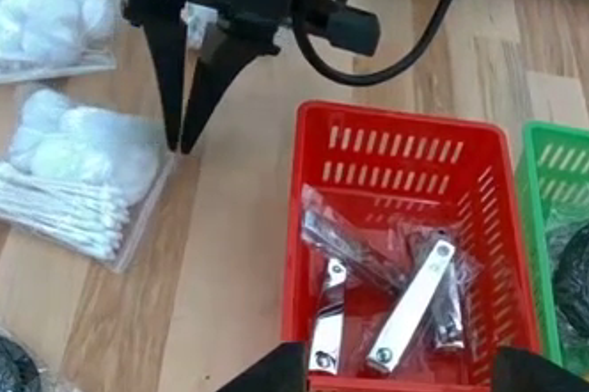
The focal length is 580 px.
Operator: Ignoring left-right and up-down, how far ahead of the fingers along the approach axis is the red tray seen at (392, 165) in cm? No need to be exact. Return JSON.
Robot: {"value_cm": 23}
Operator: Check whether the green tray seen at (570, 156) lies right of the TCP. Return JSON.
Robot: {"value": true}
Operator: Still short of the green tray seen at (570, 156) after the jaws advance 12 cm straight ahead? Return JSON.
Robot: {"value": true}
